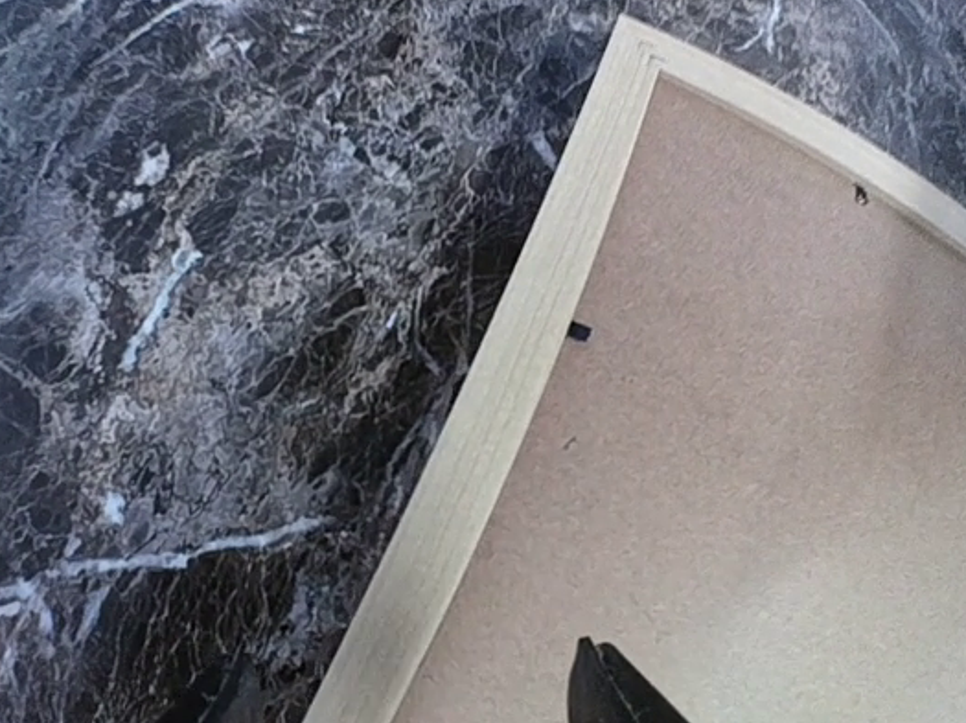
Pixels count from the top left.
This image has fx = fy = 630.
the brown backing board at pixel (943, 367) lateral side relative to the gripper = right
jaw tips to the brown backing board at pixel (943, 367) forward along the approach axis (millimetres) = 79
